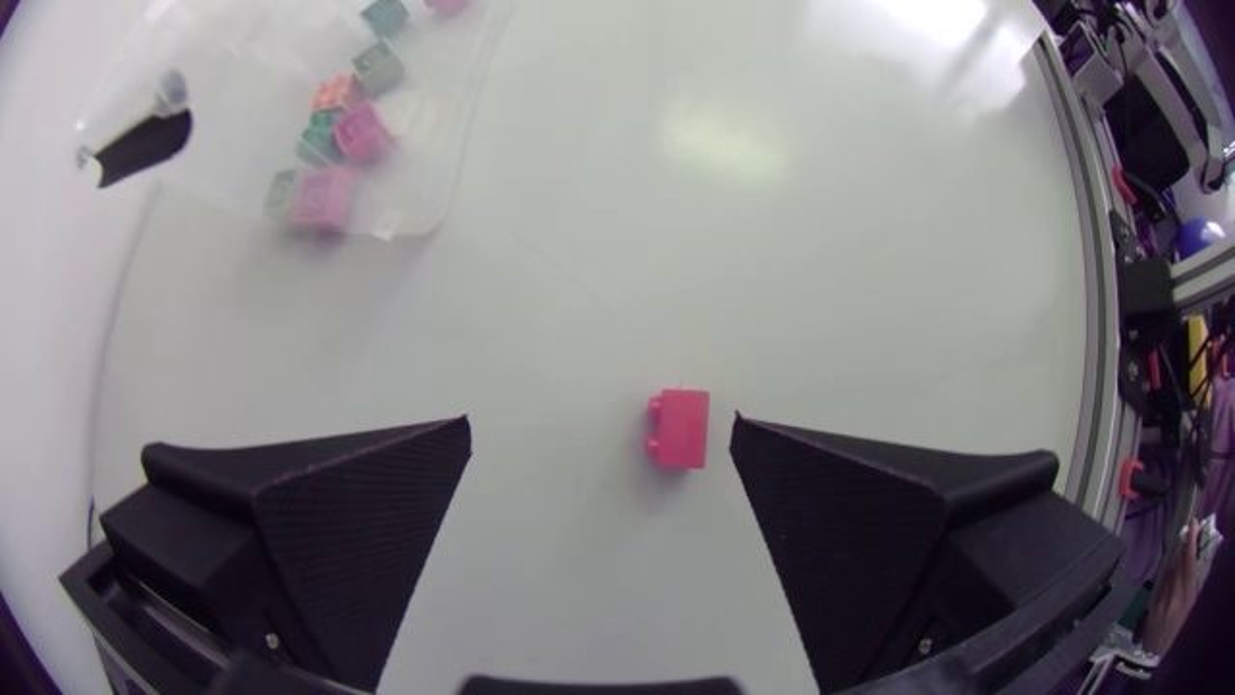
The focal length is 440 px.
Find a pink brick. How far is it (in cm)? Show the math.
Location: (680, 406)
Edge pixels: (675, 468), (679, 391)
Size in pixels = √((679 − 675)² + (468 − 391)²) = 77 px
True size ≈ 3.1 cm
Distance from the camera = focal length × true size ÷ size in pixels = 440 × 3.1 ÷ 77 = 17.7 cm
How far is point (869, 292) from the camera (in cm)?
20.2
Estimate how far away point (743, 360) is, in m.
0.201
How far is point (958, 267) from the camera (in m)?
0.200
